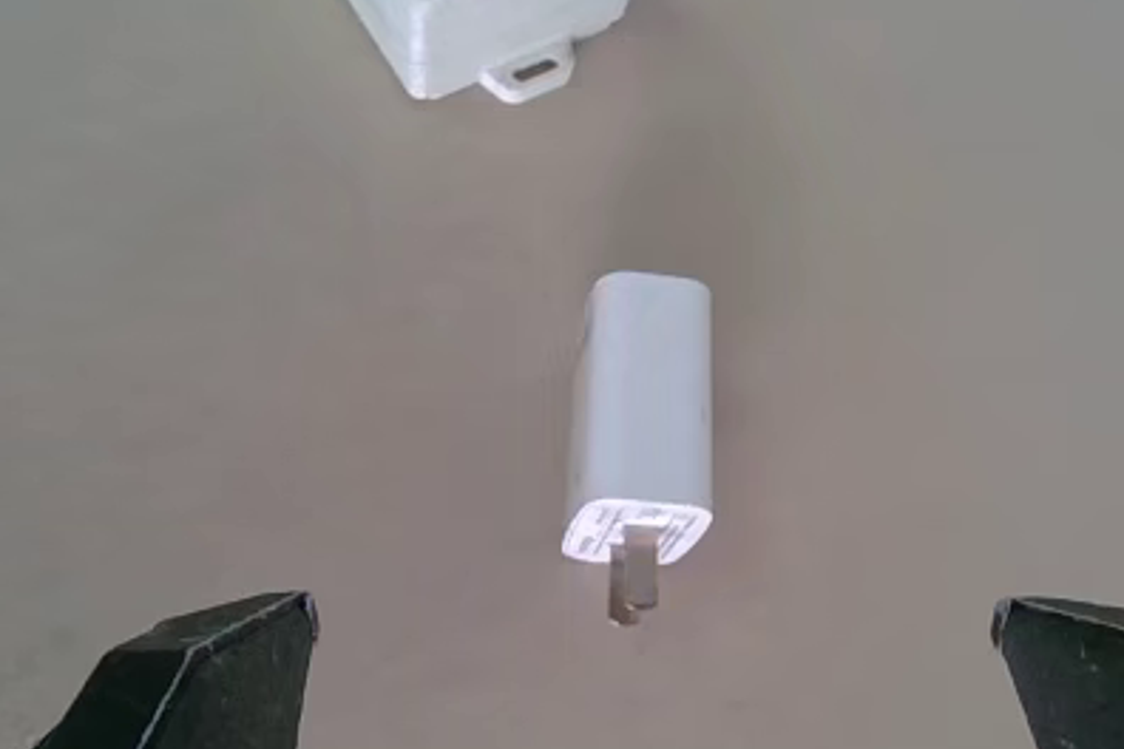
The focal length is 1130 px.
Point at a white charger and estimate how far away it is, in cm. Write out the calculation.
Location: (645, 418)
Endpoints: (630, 623), (654, 272)
Span in the image = sqrt((654 - 630)^2 + (623 - 272)^2) = 352 px
Actual span: about 6.9 cm
Distance = focal length * actual span / span in the image = 1130 * 6.9 / 352 = 22.2 cm
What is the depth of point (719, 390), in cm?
24.9
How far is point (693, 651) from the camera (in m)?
0.23
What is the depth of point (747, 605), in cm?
23.2
